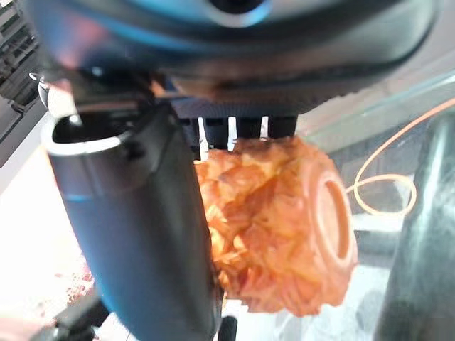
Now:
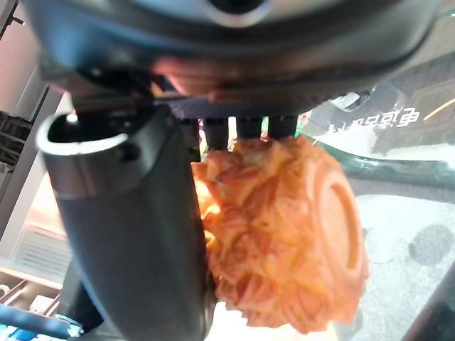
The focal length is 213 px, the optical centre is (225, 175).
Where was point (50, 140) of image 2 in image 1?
on the gripper
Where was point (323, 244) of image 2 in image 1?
moved
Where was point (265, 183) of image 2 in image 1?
moved
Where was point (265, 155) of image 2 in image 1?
moved
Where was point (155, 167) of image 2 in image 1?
on the gripper
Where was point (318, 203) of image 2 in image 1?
moved
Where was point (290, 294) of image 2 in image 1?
moved
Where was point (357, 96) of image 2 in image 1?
hidden
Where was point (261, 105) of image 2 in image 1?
on the gripper
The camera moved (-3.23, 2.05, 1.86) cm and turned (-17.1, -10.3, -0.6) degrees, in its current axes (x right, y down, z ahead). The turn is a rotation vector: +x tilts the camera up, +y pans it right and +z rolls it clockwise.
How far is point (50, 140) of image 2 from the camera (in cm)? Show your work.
Match in image 1: it moves with the camera, so can't triangulate
Depth by eye ≈ 4.8 cm
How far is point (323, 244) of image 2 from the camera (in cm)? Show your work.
Match in image 1: it moved, so can't triangulate
Depth by eye ≈ 7.8 cm
